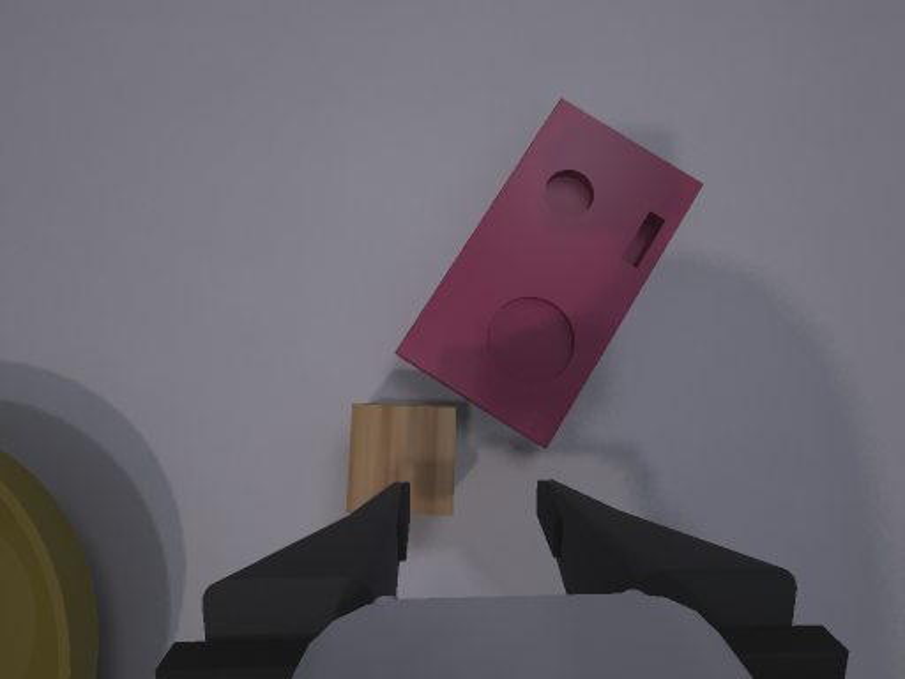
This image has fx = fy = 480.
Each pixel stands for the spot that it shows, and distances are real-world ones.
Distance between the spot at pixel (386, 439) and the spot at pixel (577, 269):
3.9 inches
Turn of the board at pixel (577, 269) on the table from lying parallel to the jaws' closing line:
57 deg
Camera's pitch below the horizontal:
83 deg
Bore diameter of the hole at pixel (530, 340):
1.4 inches
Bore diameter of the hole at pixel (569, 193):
0.8 inches
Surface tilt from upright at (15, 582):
90 deg
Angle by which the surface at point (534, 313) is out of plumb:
90 deg
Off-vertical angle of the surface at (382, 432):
90 deg
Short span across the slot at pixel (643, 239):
0.3 inches
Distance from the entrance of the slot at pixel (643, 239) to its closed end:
0.4 inches
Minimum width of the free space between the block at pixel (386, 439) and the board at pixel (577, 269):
0.2 inches
